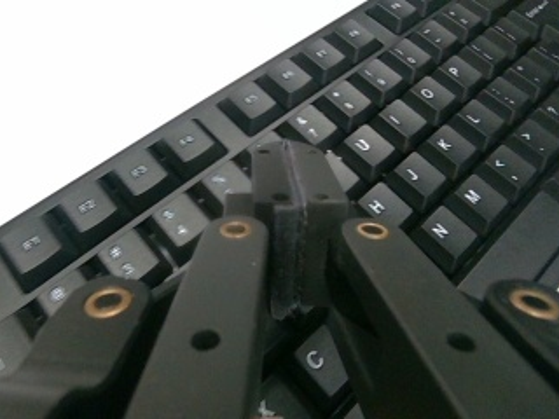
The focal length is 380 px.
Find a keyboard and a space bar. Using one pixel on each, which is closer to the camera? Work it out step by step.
Keyboard: pixel (456, 100), depth ≈ 14.5 cm
Space bar: pixel (523, 250), depth ≈ 11.9 cm
Depths: 11.9 < 14.5
Answer: space bar
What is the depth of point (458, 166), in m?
0.13
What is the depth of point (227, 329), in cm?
5.5
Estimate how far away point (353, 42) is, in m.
0.15
